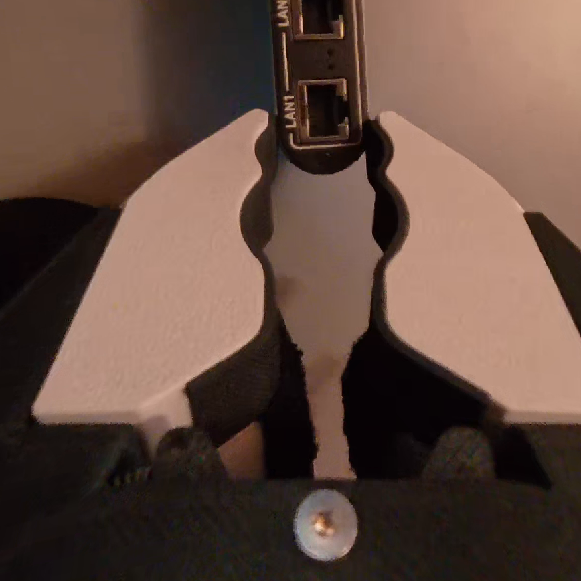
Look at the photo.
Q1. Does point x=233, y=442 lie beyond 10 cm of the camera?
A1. Yes.

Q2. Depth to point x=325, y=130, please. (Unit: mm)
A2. 122 mm.

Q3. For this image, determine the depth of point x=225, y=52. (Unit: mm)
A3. 159 mm.

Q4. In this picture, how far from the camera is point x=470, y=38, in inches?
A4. 6.4 in.

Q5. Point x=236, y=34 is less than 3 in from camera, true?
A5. No.

